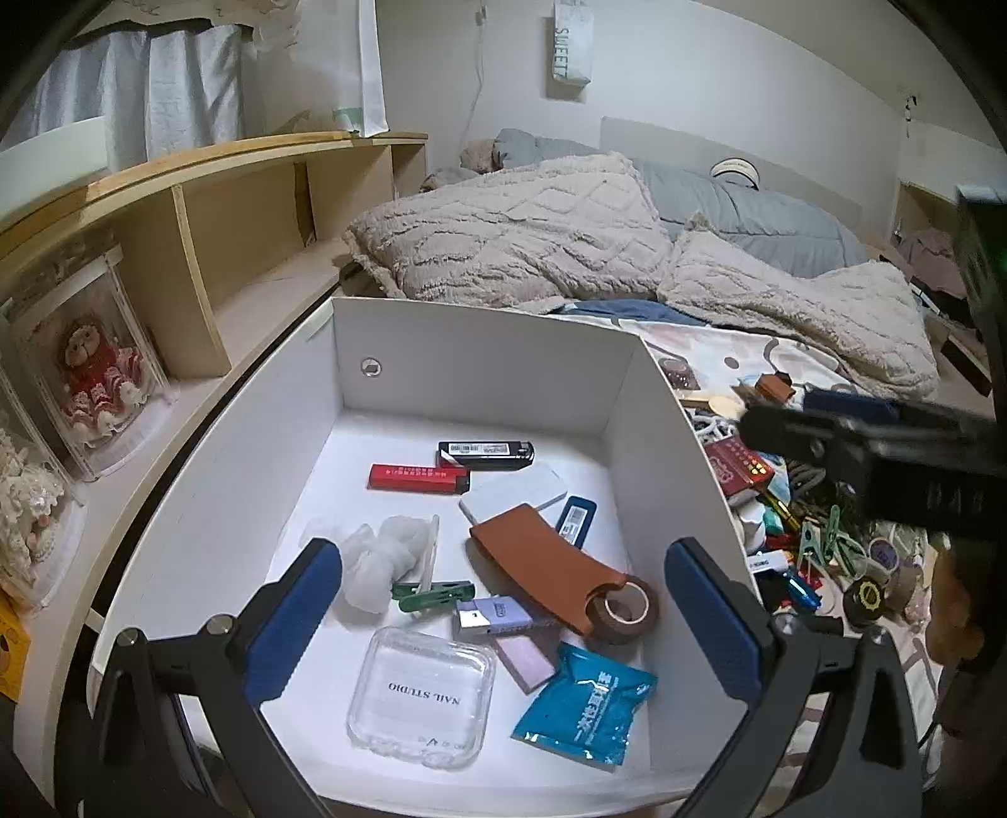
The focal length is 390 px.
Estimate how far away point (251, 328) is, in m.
0.481
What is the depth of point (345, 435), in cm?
32.8
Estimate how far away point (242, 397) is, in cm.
18.2
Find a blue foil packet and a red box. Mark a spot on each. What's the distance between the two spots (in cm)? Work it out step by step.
Blue foil packet: at (582, 714), depth ≈ 16.7 cm
Red box: at (396, 478), depth ≈ 28.6 cm
Offset across the image ≈ 17.1 cm
Depth offset = 28.6 - 16.7 = 11.9 cm
Total distance = √(offset across the image² + depth offset²) = √(17.1² + 11.9²) = 20.8 cm
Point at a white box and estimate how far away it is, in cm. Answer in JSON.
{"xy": [281, 467], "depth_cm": 23.9}
